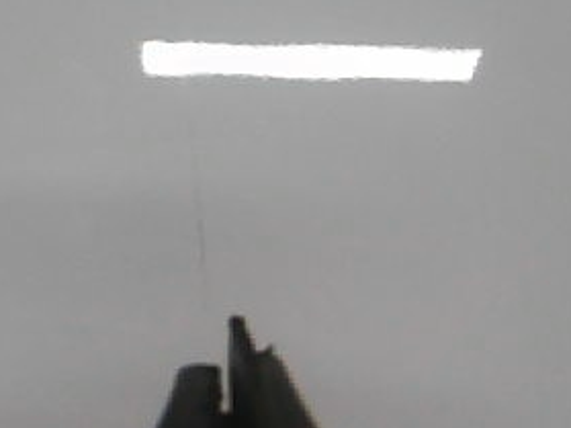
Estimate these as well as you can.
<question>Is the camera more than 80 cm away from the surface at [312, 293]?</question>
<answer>No.</answer>
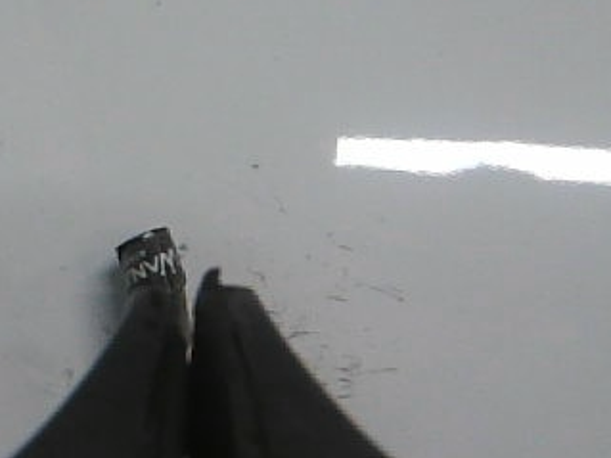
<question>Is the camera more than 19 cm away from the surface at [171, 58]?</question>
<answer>Yes.</answer>
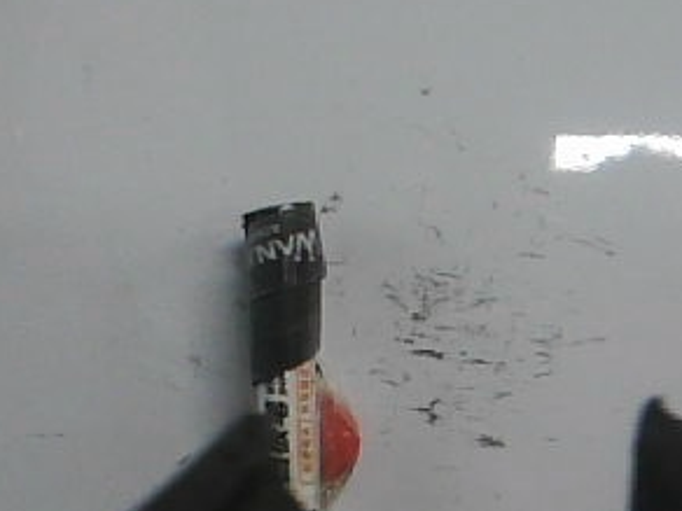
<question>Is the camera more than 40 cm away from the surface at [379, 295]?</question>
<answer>No.</answer>
